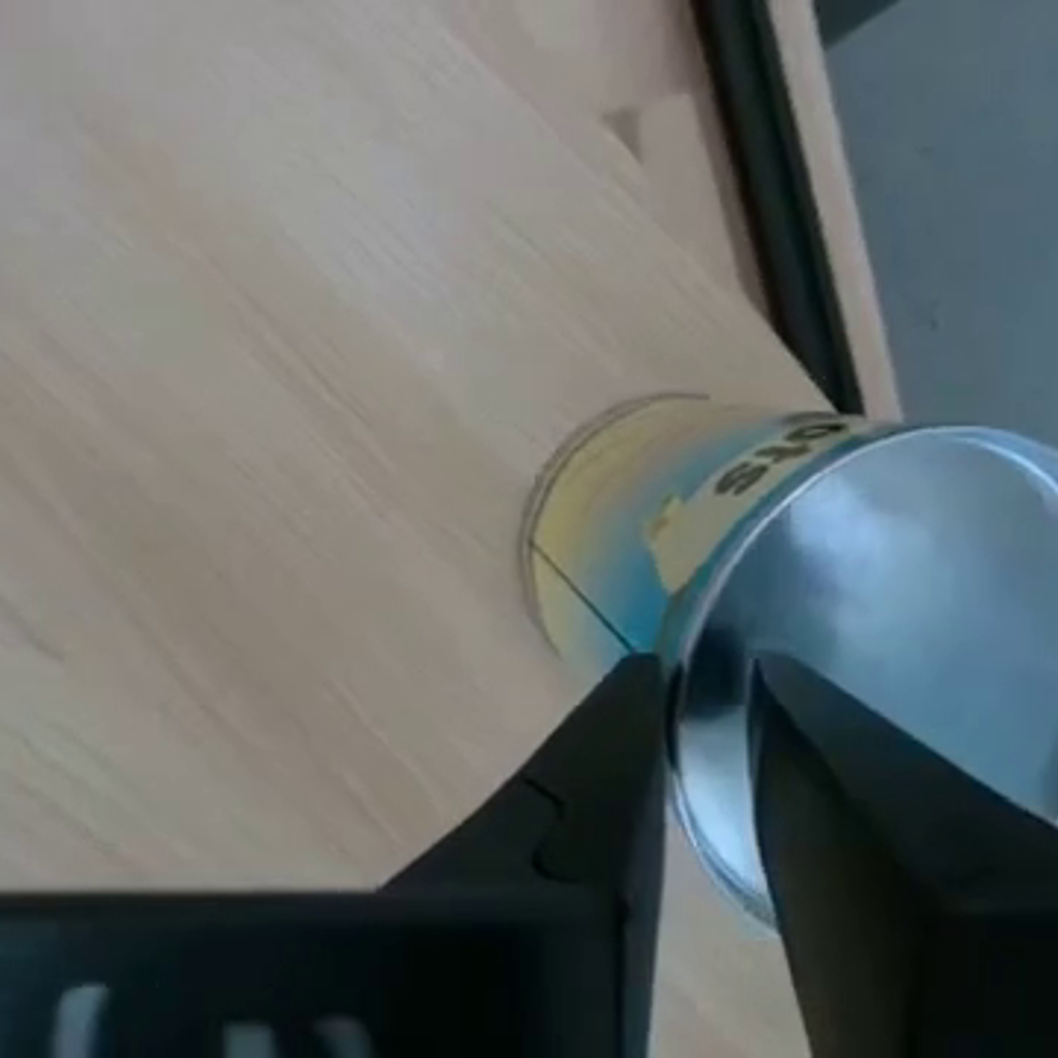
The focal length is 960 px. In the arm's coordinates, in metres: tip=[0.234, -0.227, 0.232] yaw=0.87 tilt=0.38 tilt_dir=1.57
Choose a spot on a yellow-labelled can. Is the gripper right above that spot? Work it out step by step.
Yellow-labelled can: at (839, 559)
Spot straight below the gripper: (591, 612)
Error right in the picture ~ 0.016 m
Error up in the picture ~ 0.016 m
Picture right, in the arm's axes = (cos(yaw), sin(yaw)) = (cos(0.87), sin(0.87)) = (0.645, 0.764)
Picture up, in the arm's axes = (-sin(yaw), cos(yaw)) = (-0.764, 0.645)
Move = error right * picture right + error up * picture up = 0.016 * (0.645, 0.764) + 0.016 * (-0.764, 0.645) = (-0.002, 0.023) m
New position = tip + move = (0.234, -0.227) + (-0.002, 0.023) = (0.232, -0.204) m
Distance to move = sqrt((-0.002)**2 + 0.023**2) = 0.023 m
Lined up (within 0.02 m)? 0.023 >= 0.02, so no
